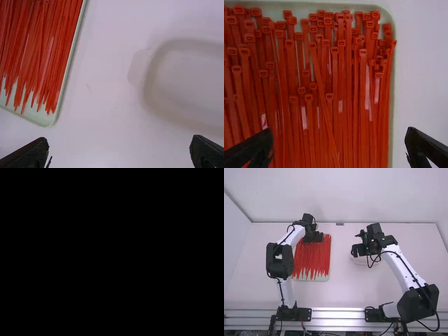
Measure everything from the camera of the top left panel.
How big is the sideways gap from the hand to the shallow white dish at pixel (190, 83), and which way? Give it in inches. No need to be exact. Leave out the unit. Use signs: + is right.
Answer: 5
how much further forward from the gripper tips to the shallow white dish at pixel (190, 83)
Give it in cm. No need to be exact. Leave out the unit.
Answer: 17
